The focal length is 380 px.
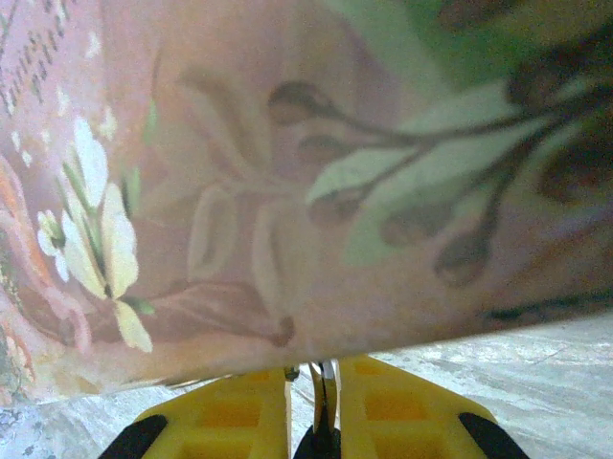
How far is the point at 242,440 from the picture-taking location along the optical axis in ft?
0.20

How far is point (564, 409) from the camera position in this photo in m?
0.10

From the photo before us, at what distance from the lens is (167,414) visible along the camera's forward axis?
0.07 metres

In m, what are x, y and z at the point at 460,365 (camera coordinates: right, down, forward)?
(0.048, 0.044, 0.119)

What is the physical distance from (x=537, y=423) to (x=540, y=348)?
2.5cm

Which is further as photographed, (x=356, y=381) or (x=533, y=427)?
(x=533, y=427)

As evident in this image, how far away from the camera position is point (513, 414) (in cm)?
11.2

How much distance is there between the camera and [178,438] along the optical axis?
6.0cm

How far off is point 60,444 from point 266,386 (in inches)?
21.04

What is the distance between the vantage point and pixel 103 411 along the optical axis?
0.33 metres

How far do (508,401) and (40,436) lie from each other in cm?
62.9

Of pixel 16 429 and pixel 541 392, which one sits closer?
pixel 541 392

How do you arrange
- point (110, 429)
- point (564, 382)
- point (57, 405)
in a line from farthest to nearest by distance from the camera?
point (57, 405), point (110, 429), point (564, 382)

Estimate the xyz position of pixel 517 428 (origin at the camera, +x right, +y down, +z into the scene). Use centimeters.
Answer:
(6.4, 6.1, 11.3)

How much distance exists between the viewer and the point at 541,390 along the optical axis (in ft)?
0.35

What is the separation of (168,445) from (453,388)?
96mm

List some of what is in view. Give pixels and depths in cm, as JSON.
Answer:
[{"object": "padlock", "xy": [323, 390], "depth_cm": 7.6}]

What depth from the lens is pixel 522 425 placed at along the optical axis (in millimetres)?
112
